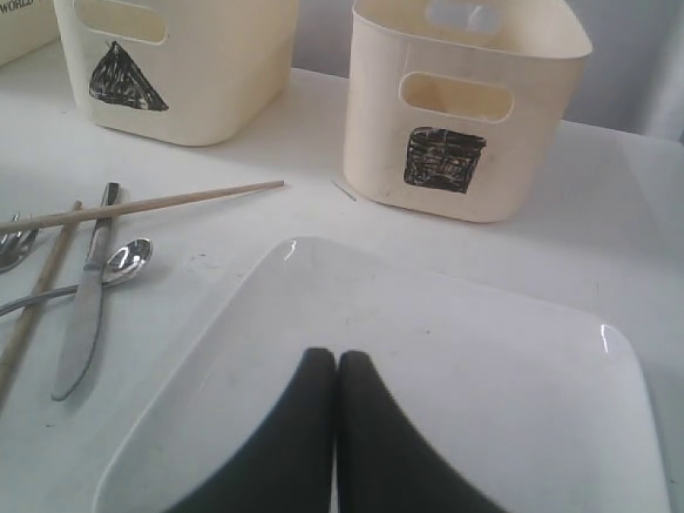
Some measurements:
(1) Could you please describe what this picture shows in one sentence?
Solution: A dark gripper is over an empty white tray or plate on a pale table, with cutlery and thin wooden sticks to the left and cream-coloured bins behind.
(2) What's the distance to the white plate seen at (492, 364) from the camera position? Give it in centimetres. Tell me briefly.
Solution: Somewhere near 35.3 centimetres.
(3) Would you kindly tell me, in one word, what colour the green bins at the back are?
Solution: Cream
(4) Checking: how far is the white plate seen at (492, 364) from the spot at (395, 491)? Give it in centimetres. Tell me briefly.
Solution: It's about 30.1 centimetres.
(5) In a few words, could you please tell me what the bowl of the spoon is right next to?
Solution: The knife
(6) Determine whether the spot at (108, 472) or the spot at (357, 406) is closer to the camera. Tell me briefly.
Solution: That would be the spot at (357, 406).
